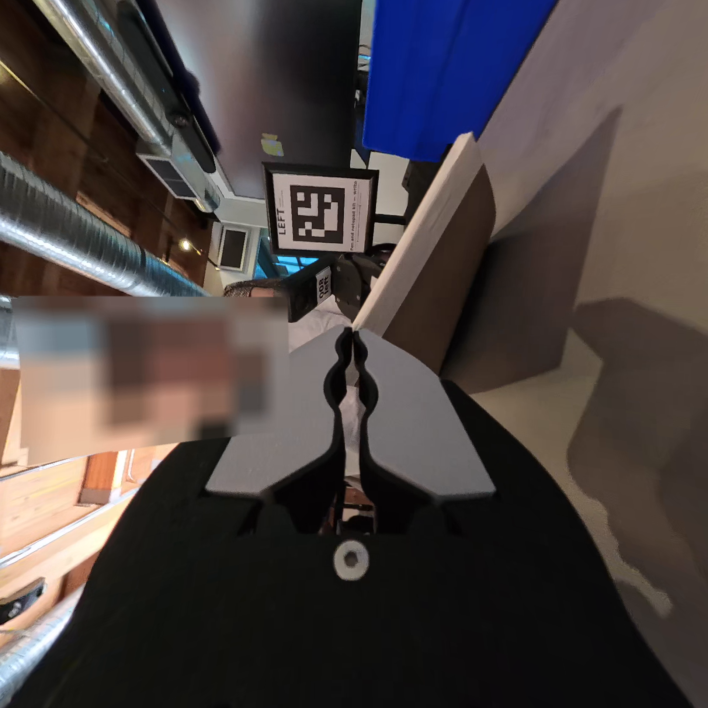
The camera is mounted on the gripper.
What distance is the framed marker placard at pixel (x=319, y=209) from the camera at?
A: 1.61 m
B: 3.08 m
C: 0.85 m
D: 5.86 m
Answer:
C
How much farther into the scene does the surface at (x=70, y=488) lie than the surface at (x=426, y=472)?
A: 3.13 m
B: 6.28 m
Answer:
A
Would you say the surface at (x=222, y=466) or the surface at (x=153, y=35) is farther from the camera?
A: the surface at (x=222, y=466)
B: the surface at (x=153, y=35)
Answer:
B
